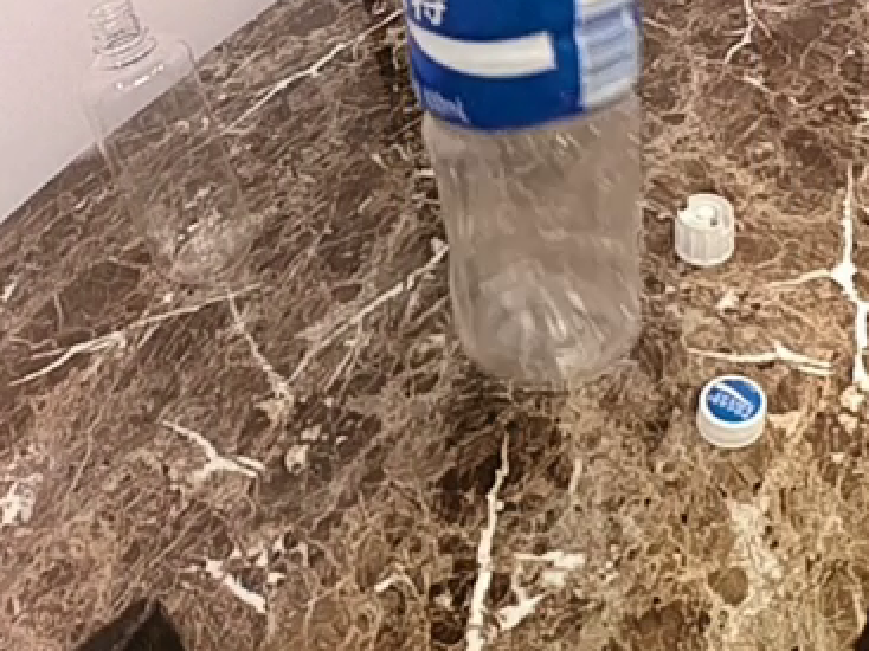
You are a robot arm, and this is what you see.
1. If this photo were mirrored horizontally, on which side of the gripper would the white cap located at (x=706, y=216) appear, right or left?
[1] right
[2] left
2
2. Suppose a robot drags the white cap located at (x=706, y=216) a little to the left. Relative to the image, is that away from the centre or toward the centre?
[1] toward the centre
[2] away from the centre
1
